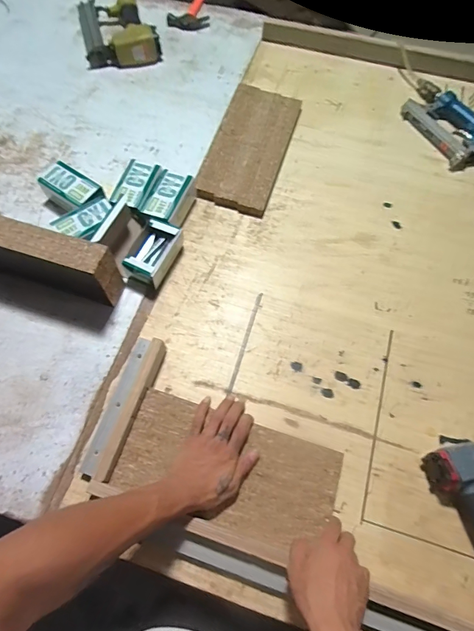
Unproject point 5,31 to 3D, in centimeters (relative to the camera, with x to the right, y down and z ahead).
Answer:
(-58.1, -70.9, 95.8)

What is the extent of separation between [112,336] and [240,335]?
21.7 cm

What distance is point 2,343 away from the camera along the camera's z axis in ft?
2.033

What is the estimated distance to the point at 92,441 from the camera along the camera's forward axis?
557 millimetres

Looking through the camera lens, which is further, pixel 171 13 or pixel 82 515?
pixel 171 13

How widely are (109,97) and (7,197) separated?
0.323 m

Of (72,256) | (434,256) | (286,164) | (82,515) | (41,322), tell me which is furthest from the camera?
(286,164)

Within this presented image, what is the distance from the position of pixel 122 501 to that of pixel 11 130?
81.0cm

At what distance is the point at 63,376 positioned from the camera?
23.71 inches

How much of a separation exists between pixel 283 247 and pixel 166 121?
0.397m

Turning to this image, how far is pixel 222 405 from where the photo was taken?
1.885ft

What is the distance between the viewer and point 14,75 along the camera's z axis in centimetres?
86.1

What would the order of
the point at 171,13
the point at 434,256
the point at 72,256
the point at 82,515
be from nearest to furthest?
1. the point at 82,515
2. the point at 72,256
3. the point at 434,256
4. the point at 171,13

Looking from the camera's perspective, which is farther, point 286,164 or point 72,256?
point 286,164

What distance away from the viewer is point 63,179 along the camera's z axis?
697mm

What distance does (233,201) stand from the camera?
74.0 cm

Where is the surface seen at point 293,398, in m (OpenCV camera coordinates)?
(0.089, 0.134, 0.606)

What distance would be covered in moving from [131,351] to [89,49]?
746 mm

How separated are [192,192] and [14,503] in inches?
23.70

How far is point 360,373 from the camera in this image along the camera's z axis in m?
0.625

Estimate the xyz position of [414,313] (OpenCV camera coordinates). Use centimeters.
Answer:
(30.6, -0.1, 66.9)

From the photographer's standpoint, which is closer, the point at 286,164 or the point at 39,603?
the point at 39,603

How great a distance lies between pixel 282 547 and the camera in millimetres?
498
